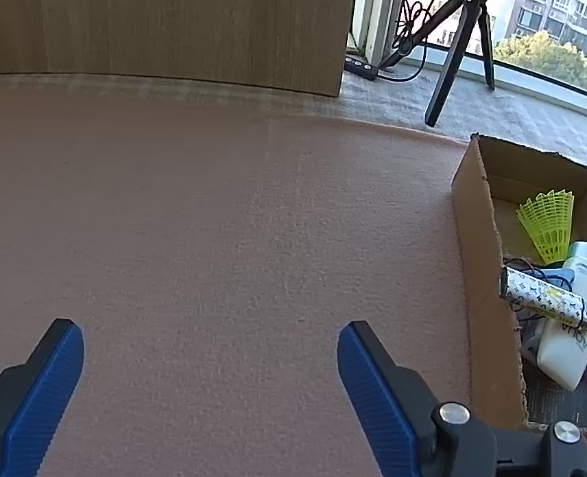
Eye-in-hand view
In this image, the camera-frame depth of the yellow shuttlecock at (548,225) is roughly 32.5 cm.
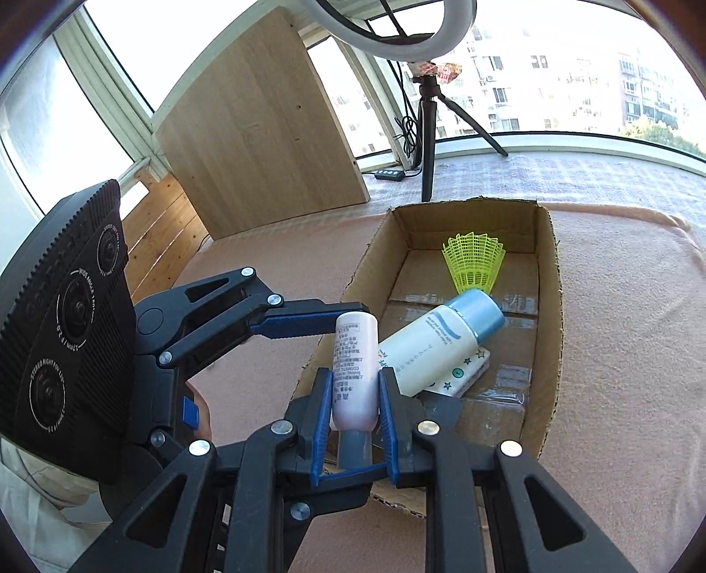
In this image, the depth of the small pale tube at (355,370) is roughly 11.2 cm.
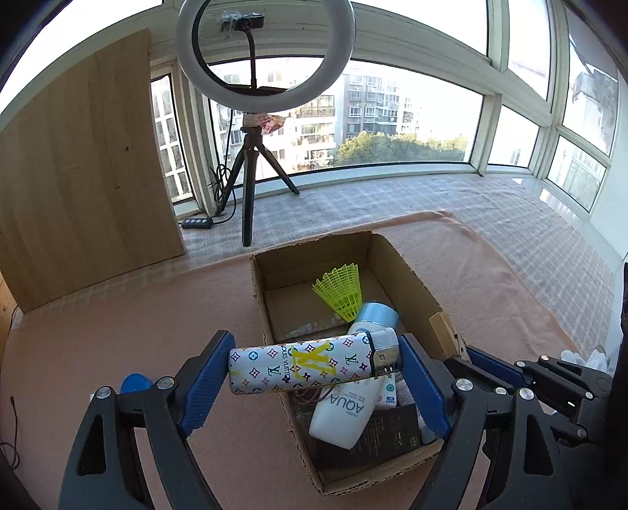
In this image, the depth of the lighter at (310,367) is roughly 10.1 cm.
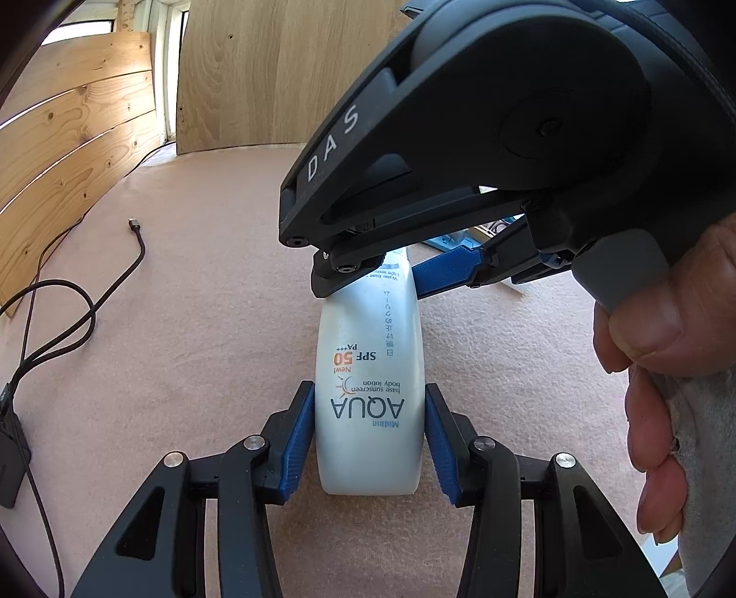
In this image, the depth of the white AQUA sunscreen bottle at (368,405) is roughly 9.9 cm.
